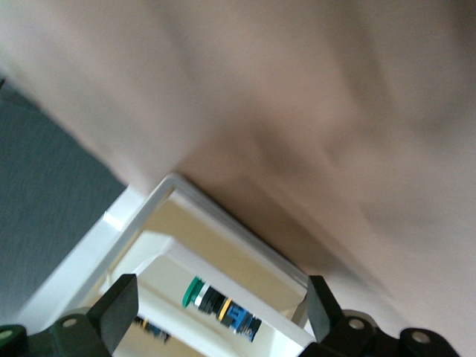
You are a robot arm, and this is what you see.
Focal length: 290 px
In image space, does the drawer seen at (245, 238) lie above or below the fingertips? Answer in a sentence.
In the camera image, the drawer seen at (245, 238) is above the fingertips.
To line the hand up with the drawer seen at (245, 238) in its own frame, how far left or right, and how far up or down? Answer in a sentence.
Move the gripper 0.7 in to the right and 1.4 in down.
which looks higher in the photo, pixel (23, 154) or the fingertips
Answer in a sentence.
In the photo, pixel (23, 154) appears higher than the fingertips.
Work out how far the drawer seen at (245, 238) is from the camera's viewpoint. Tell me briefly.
It's roughly 15.6 in from the lens.
